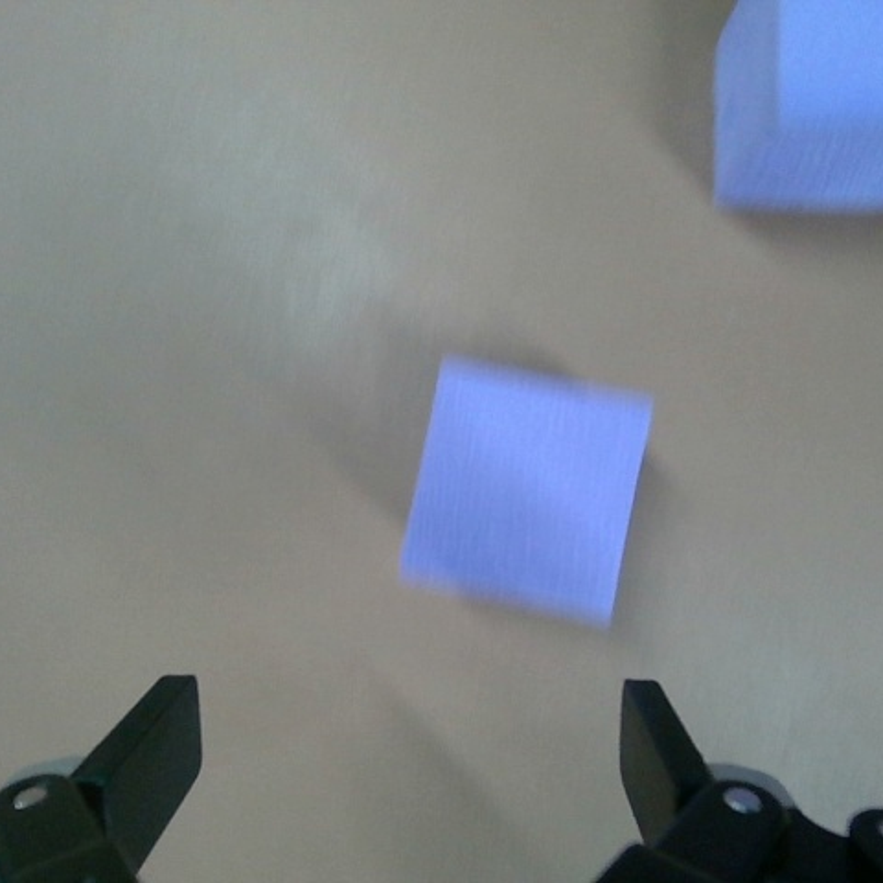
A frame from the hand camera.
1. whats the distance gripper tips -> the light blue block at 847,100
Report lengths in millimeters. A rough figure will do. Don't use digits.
One hundred ninety-nine millimetres.
